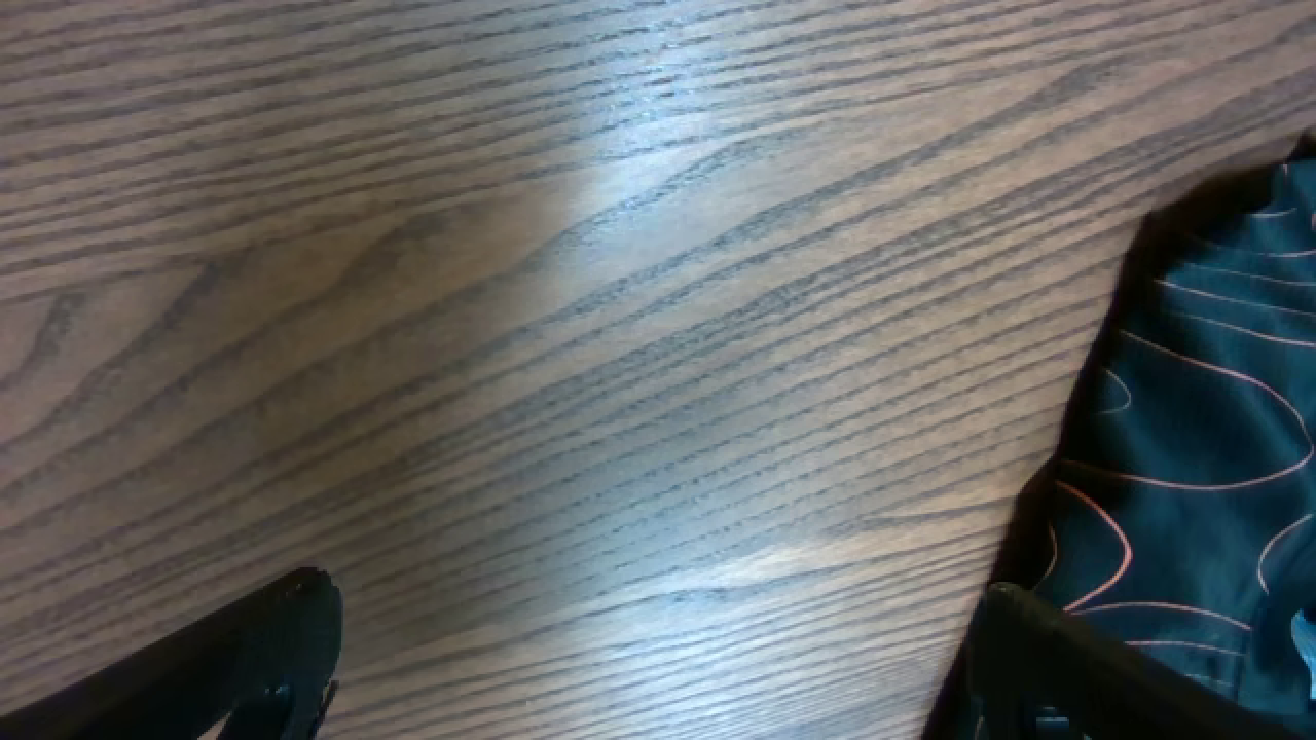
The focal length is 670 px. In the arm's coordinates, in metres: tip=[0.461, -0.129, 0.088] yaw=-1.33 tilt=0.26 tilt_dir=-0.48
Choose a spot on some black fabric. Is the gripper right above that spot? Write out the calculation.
Black fabric: pixel (1166, 551)
Spot straight below the gripper: (598, 405)
Error right in the picture ≈ 0.193 m
Error up in the picture ≈ -0.060 m
Picture right, in the arm's axes = (cos(yaw), sin(yaw)) = (cos(-1.33), sin(-1.33)) = (0.238, -0.971)
Picture up, in the arm's axes = (-sin(yaw), cos(yaw)) = (0.971, 0.238)
Move = error right * picture right + error up * picture up = 0.193 * (0.238, -0.971) + (-0.060) * (0.971, 0.238) = (-0.012, -0.202) m
Goal = tip + move = (0.461, -0.129) + (-0.012, -0.202) = (0.449, -0.331) m
Distance to move = sqrt((-0.012)^2 + (-0.202)^2) = 0.202 m
Lined up (within 0.02 m)? 0.202 >= 0.02, so no
